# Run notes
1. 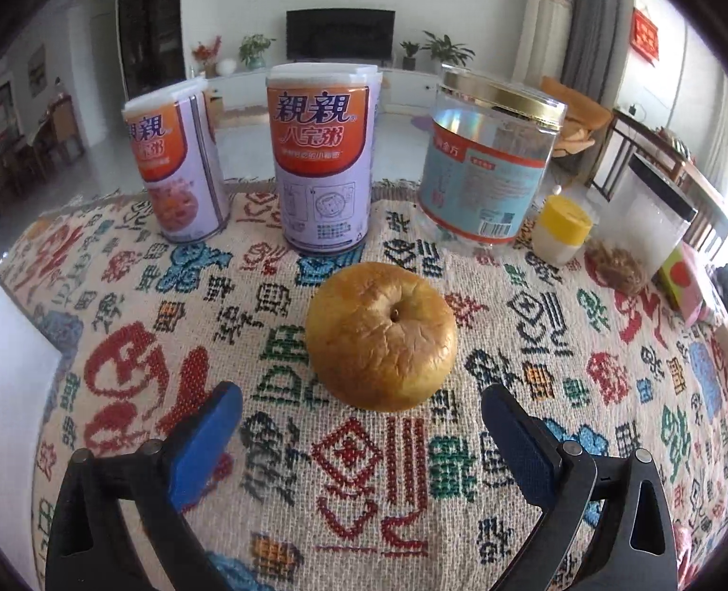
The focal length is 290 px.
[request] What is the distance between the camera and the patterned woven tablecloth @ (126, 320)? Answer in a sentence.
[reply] Relative to the camera, the patterned woven tablecloth @ (126, 320) sits at a depth of 14.6 centimeters.
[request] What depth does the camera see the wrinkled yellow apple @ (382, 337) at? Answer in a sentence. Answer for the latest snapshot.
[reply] Measured from the camera, the wrinkled yellow apple @ (382, 337) is 10.0 centimeters away.
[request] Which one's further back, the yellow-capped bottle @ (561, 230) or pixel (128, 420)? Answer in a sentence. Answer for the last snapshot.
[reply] Of the yellow-capped bottle @ (561, 230) and pixel (128, 420), the camera is farther from the yellow-capped bottle @ (561, 230).
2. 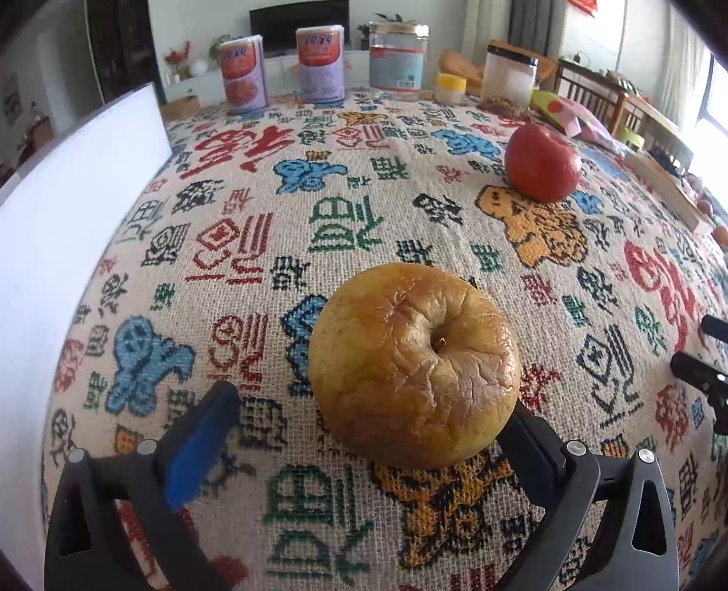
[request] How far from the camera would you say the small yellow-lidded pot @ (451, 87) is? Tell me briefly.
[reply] The depth of the small yellow-lidded pot @ (451, 87) is 33.7 centimeters.
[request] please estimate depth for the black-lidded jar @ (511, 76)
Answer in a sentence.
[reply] The camera is separated from the black-lidded jar @ (511, 76) by 30.5 centimeters.
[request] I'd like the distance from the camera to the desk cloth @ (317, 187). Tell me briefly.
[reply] The depth of the desk cloth @ (317, 187) is 19.8 centimeters.
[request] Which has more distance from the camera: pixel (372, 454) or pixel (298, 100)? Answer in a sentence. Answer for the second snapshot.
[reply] Between pixel (298, 100) and pixel (372, 454), the greater distance from the camera belongs to pixel (298, 100).
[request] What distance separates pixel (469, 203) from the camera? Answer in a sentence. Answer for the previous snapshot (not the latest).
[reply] The estimated depth of pixel (469, 203) from the camera is 17.3 centimeters.
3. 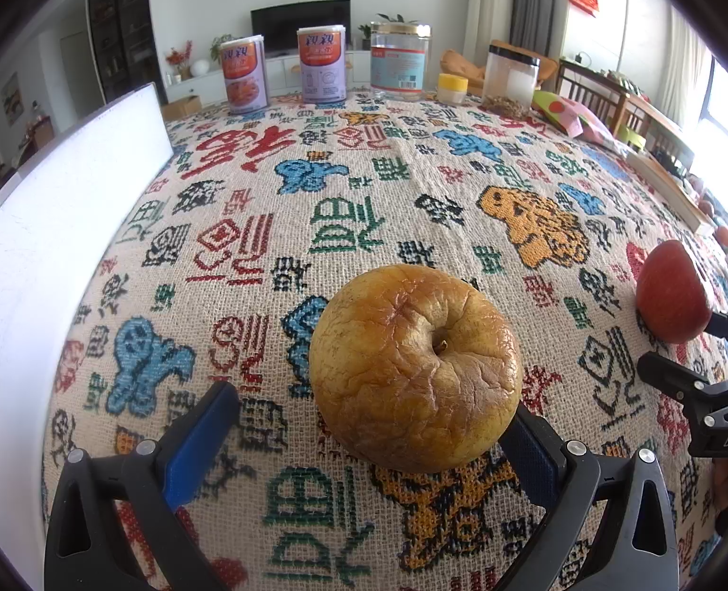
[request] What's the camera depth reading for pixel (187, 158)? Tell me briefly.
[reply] Pixel (187, 158) has a depth from the camera of 24.7 centimeters.
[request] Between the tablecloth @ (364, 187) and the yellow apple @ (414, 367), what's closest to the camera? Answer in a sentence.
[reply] For the tablecloth @ (364, 187) versus the yellow apple @ (414, 367), closer to the camera is the yellow apple.
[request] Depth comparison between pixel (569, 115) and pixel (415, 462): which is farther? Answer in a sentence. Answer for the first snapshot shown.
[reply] Of the pair pixel (569, 115) and pixel (415, 462), the one farther out is pixel (569, 115).
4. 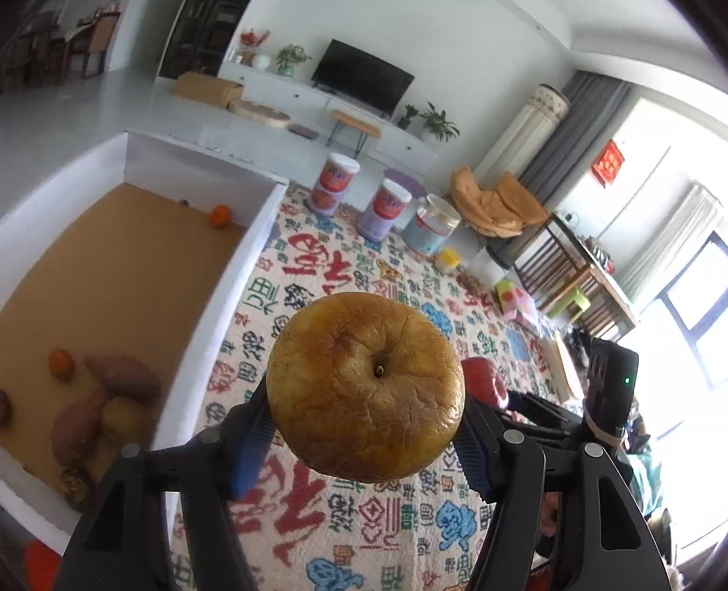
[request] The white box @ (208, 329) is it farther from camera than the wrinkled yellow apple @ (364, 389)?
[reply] yes
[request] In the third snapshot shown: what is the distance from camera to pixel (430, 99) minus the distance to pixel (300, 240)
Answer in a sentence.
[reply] Along the depth axis, pixel (430, 99) lies beyond pixel (300, 240) by 21.0 centimeters.
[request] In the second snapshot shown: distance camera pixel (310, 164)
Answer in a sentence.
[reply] Relative to the camera, pixel (310, 164) sits at a depth of 21.9 centimeters.
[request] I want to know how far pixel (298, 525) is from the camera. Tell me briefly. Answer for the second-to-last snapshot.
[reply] The camera is separated from pixel (298, 525) by 7.7 centimeters.
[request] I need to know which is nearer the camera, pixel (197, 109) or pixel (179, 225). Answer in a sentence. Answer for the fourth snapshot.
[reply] Of pixel (197, 109) and pixel (179, 225), the camera is closer to pixel (179, 225).
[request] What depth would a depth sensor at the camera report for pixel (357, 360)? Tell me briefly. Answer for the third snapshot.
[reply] The camera sees pixel (357, 360) at a depth of 6.9 centimeters.
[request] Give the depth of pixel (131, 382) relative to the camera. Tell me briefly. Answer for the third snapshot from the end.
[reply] Pixel (131, 382) has a depth from the camera of 10.5 centimeters.
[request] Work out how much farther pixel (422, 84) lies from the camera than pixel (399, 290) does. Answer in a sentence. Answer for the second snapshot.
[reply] Along the depth axis, pixel (422, 84) lies beyond pixel (399, 290) by 25.9 centimeters.
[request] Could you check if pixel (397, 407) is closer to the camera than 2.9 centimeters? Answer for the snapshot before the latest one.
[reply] no
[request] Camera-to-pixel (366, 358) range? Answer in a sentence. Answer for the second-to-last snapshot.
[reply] From the look of it, pixel (366, 358) is 6.8 centimeters from the camera.
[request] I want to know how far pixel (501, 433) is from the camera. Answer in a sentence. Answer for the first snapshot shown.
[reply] The estimated depth of pixel (501, 433) from the camera is 8.6 centimeters.
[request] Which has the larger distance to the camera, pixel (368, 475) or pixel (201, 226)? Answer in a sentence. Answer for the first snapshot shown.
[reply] Between pixel (368, 475) and pixel (201, 226), the object deeper in the scene is pixel (201, 226).
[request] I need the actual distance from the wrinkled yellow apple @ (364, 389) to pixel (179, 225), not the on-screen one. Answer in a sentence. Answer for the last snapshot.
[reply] The segment joining the wrinkled yellow apple @ (364, 389) and pixel (179, 225) has a length of 41.8 centimeters.
